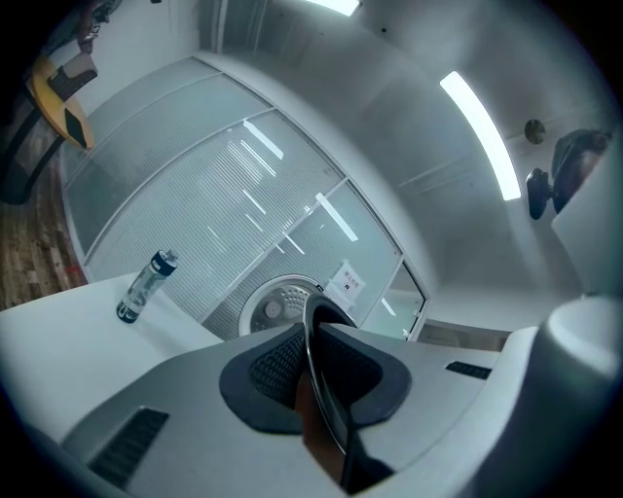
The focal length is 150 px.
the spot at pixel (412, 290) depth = 1.76 m.
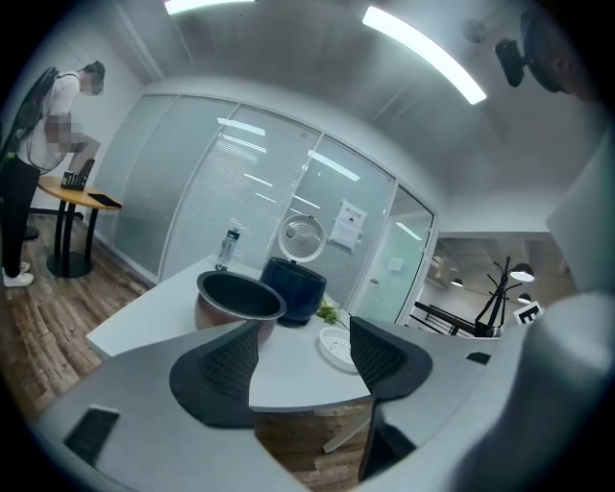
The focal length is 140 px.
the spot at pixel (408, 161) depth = 1.67 m.
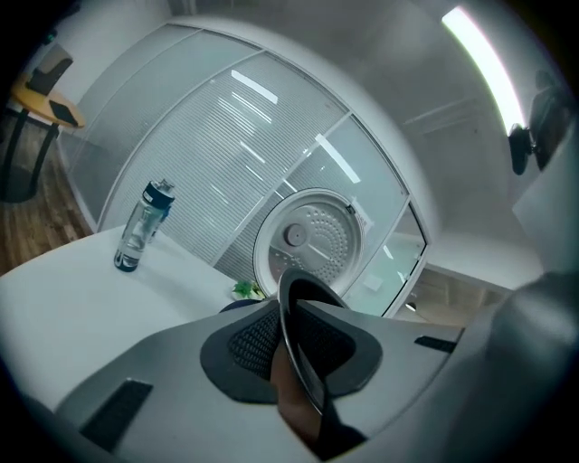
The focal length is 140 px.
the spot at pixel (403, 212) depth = 1.24 m.
